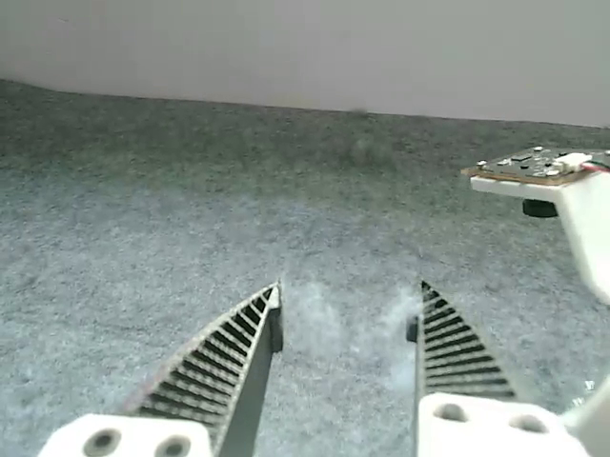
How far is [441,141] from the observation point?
1.325 ft

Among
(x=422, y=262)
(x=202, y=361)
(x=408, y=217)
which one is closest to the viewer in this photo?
(x=202, y=361)

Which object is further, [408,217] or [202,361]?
[408,217]

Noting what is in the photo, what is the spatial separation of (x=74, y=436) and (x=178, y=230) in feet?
0.820

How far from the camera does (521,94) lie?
16.28 inches

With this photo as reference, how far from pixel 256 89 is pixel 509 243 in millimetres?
295

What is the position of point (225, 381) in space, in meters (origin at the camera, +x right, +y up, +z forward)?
(-0.017, -0.034, 0.094)

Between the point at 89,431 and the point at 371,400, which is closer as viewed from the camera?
the point at 89,431

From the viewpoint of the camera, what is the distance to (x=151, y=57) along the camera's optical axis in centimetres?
45.6

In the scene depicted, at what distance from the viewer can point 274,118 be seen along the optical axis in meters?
0.443

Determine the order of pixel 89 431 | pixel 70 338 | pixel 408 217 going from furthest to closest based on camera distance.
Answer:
pixel 408 217 > pixel 70 338 > pixel 89 431

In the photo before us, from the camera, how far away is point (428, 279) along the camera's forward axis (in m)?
0.275

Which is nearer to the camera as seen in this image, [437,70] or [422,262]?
[422,262]

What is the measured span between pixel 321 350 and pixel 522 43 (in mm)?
332

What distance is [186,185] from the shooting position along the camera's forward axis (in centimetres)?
35.7

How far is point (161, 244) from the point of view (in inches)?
11.95

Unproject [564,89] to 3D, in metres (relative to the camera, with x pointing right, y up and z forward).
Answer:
(0.243, 0.129, 0.403)

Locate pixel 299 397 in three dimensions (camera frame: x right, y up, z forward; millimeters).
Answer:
(-3, -86, 217)

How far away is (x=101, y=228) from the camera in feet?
1.040

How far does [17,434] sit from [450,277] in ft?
0.823

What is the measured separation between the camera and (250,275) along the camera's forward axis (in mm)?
280

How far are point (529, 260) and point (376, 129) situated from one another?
0.198m

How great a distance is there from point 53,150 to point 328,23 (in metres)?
0.282
